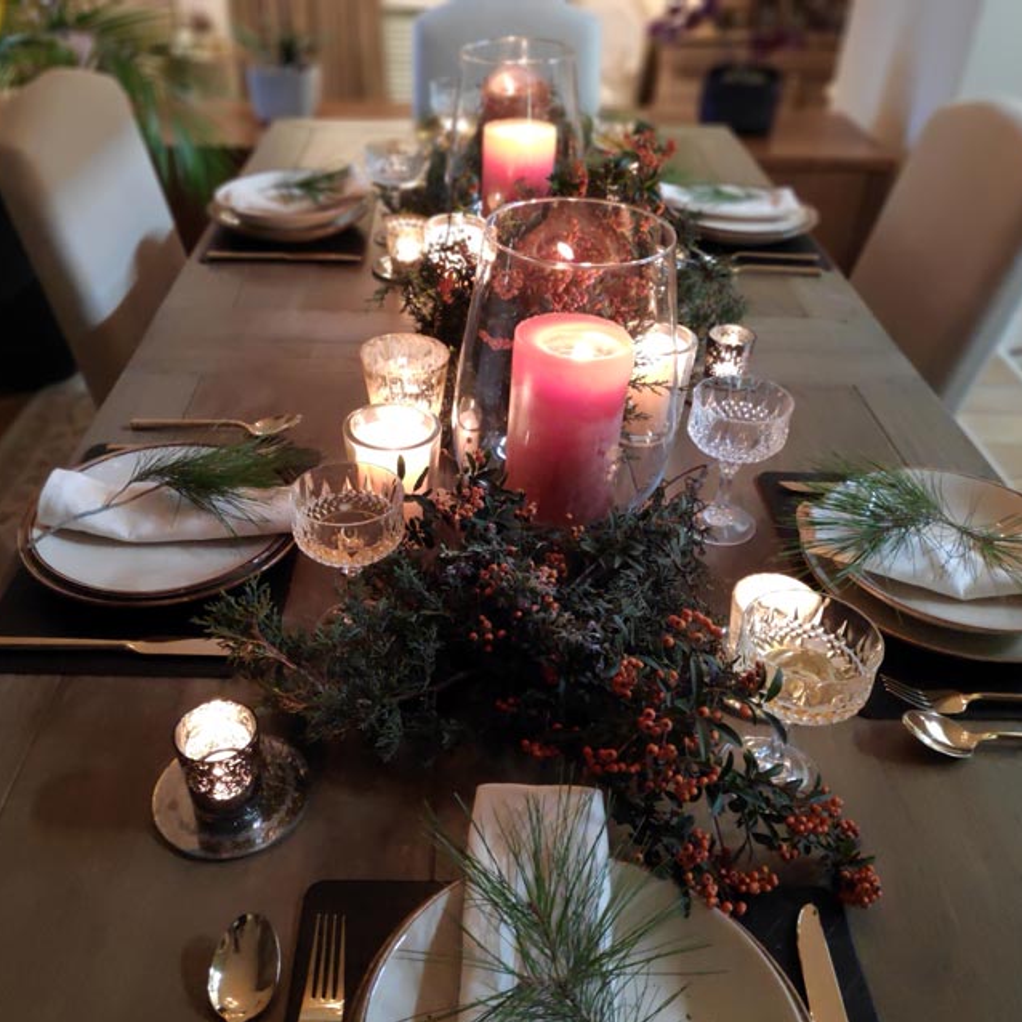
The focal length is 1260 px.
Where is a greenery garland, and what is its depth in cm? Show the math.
Position in the image: (559, 679)
Endpoints: (247, 588), (877, 877)
Size in pixels = √((877 − 247)² + (877 − 588)²) = 693 px
Real size ≈ 51.7 cm
Distance = focal length × real size / size in pixels = 1260 × 51.7 / 693 = 94.0 cm
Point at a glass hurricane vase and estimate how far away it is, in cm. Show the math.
Position in the image: (572, 356)
Endpoints: (566, 523), (579, 199)
Size in pixels = √((579 − 566)² + (523 − 199)²) = 324 px
Real size ≈ 27.2 cm
Distance = focal length × real size / size in pixels = 1260 × 27.2 / 324 = 105.8 cm
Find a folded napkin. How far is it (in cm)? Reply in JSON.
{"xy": [966, 566], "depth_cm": 111.0}
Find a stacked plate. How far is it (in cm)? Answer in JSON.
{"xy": [974, 615], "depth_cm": 108.3}
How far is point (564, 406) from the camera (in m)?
1.03
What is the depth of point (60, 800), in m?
0.94
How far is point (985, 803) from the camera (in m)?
0.96
